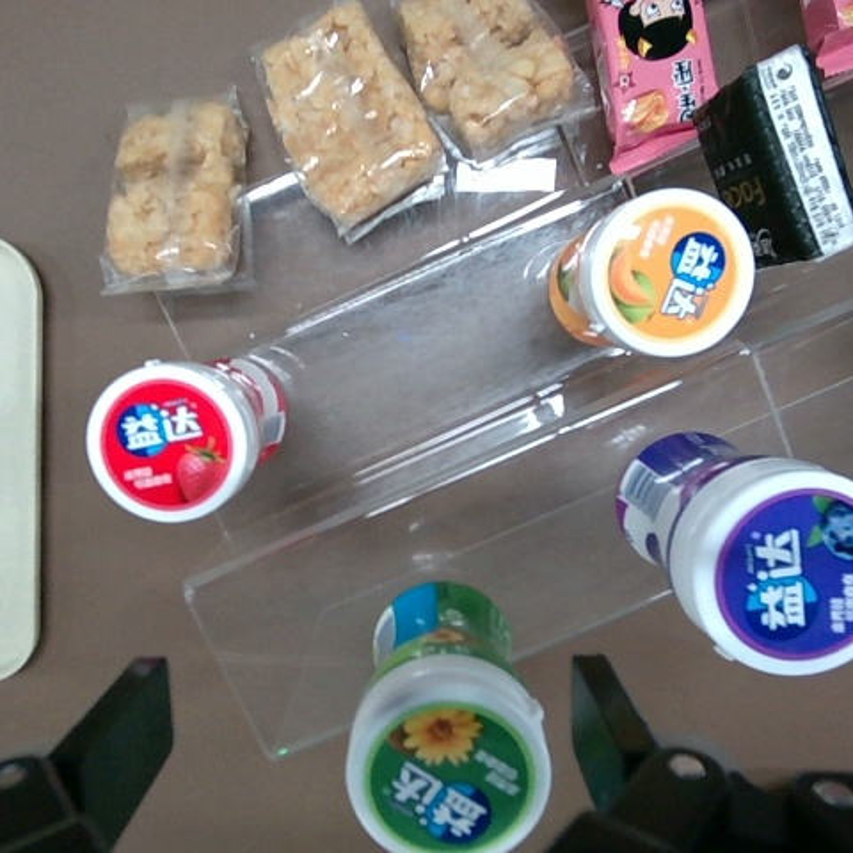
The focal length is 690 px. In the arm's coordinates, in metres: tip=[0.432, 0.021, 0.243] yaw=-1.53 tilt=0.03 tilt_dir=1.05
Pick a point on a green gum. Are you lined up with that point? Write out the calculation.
Green gum: pixel (448, 756)
Where the gripper would land: (402, 538)
Error right in the image ~ 0.017 m
Error up in the image ~ -0.036 m
Image right, in the arm's axes = (cos(yaw), sin(yaw)) = (cos(-1.53), sin(-1.53)) = (0.041, -0.999)
Image up, in the arm's axes = (-sin(yaw), cos(yaw)) = (0.999, 0.041)
Move = error right * image right + error up * image up = 0.017 * (0.041, -0.999) + (-0.036) * (0.999, 0.041) = (-0.035, -0.018) m
New position = tip + move = (0.432, 0.021) + (-0.035, -0.018) = (0.397, 0.003) m
Length of the move = sqrt((-0.035)**2 + (-0.018)**2) = 0.039 m
Lined up (within 0.02 m)? 0.039 >= 0.02, so no
